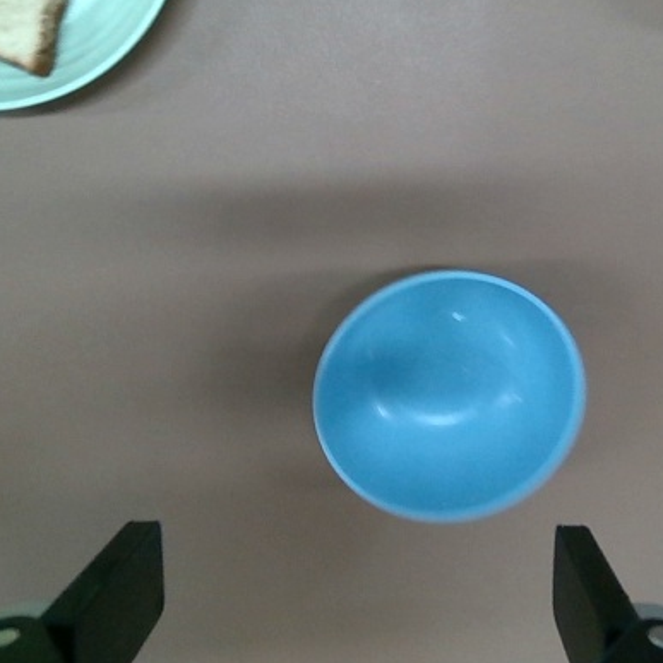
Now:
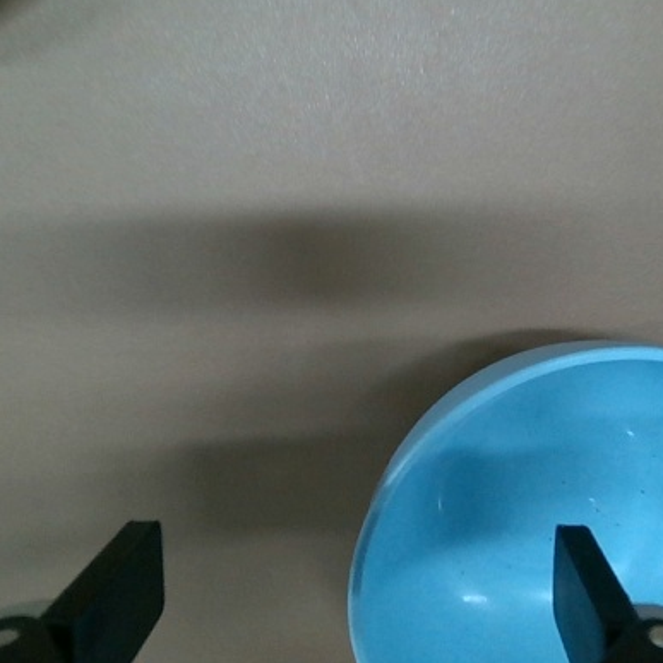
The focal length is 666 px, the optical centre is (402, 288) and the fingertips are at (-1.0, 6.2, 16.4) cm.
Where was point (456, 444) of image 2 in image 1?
[371, 329]
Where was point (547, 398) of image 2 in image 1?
[420, 302]
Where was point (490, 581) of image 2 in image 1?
[397, 412]
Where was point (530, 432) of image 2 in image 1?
[414, 323]
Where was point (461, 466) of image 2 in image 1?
[375, 343]
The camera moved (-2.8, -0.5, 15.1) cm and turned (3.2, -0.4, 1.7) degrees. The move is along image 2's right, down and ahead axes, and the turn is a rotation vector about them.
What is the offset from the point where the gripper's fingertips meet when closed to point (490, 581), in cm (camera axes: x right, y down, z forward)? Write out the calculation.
Match in image 1: (397, 412)
Lens distortion: small
Without the rotation = (397, 412) rotated by (-3.2, 0.4, -1.7) degrees = (406, 451)
Parallax in y = 451 − 581 = -130 px
Pixels from centre = 451 − 288 = 163 px
Depth = (focal length × move down − pixels from centre × move ahead) / parallax = (666 × (-0.5) − 163 × 15.1) / (-130) = (-333 − 2461.3) / (-130) = -2794.3 / (-130) = 21.5 cm
Right of the camera = (x − centre x) × depth / focal length = (490 − 402) × 21.5 / 666 = 2.8 cm
Down from the camera = (y − centre y) × depth / focal length = (581 − 288) × 21.5 / 666 = 9.5 cm
From the fingertips = (right, down, depth) − fingertips = (2.8, 9.5, 21.5) − (-1.0, 6.2, 16.4) = (3.8, 3.3, 5.1) cm
If I closed now, would that point be between the fingertips? no
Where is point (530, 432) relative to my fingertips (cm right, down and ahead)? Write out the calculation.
Match in image 1: (414, 323)
Lens distortion: small
Without the rotation = (414, 323) rotated by (-3.2, 0.4, -1.7) degrees = (420, 360)
Parallax in x = 420 − 530 = -110 px
Pixels from centre = 420 − 402 = 18 px
Depth = (focal length × move right − pixels from centre × move ahead) / parallax = (666 × (-2.8) − 18 × 15.1) / (-110) = (-1864.8 − 271.8) / (-110) = -2136.6 / (-110) = 19.4 cm
Right of the camera = (x − centre x) × depth / focal length = (530 − 402) × 19.4 / 666 = 3.7 cm
Down from the camera = (y − centre y) × depth / focal length = (432 − 288) × 19.4 / 666 = 4.2 cm
From the fingertips = (right, down, depth) − fingertips = (3.7, 4.2, 19.4) − (-1.0, 6.2, 16.4) = (4.7, -2.0, 3.0) cm
If I closed now, would that point be between the fingertips? no
